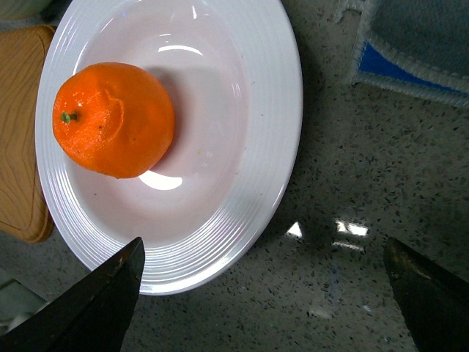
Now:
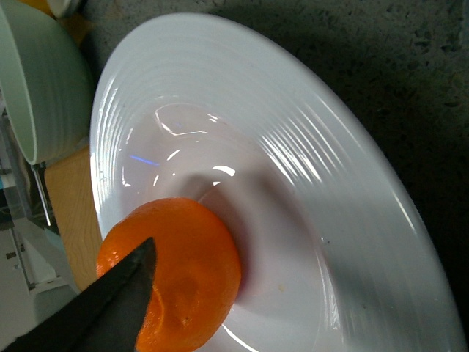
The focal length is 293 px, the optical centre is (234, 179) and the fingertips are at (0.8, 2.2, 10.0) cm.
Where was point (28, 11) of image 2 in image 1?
out of view
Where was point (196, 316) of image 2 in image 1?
[141, 141]
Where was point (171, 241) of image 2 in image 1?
[138, 84]
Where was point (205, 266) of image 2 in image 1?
[156, 112]
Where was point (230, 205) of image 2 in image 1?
[180, 89]
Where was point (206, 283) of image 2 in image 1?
[154, 122]
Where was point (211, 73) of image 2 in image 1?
out of view
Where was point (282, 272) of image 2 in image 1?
[205, 138]
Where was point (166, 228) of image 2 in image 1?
[136, 76]
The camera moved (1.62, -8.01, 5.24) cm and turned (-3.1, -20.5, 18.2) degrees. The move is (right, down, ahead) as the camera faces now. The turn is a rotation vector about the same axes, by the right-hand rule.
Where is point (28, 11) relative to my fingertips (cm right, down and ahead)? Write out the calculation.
Same point in image 1: out of view, so can't triangulate
Depth by eye: about 21.2 cm
Right of the camera: about -15.1 cm
Down from the camera: about -12.3 cm
Offset = (right, down, depth) - fingertips = (-15.1, -12.3, 21.2) - (0.8, 2.2, 10.0) = (-15.9, -14.5, 11.2) cm
If I closed now, would that point be between the fingertips? no
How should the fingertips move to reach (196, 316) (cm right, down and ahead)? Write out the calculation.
Same point in image 1: (141, 141)
Lens distortion: small
With the camera's turn undone = (141, 141) rotated by (3.1, 20.5, -18.2) degrees = (238, 141)
Shift in y = 141 - 316 = -175 px
Pixels from centre = 141 - 179 = -38 px
Depth = (focal length * move down - pixels from centre * move ahead) / shift = (293 * (-8.01) - (-38) * 5.24) / (-175) = (-2346.93 - (-199.12)) / (-175) = -2147.81 / (-175) = 12.3 cm
Right of the camera = (x - centre x) * depth / focal length = (196 - 234) * 12.3 / 293 = -1.6 cm
Down from the camera = (y - centre y) * depth / focal length = (316 - 179) * 12.3 / 293 = 5.8 cm
Offset = (right, down, depth) - fingertips = (-1.6, 5.8, 12.3) - (0.8, 2.2, 10.0) = (-2.4, 3.6, 2.3) cm
If I closed now, would that point be between the fingertips? no
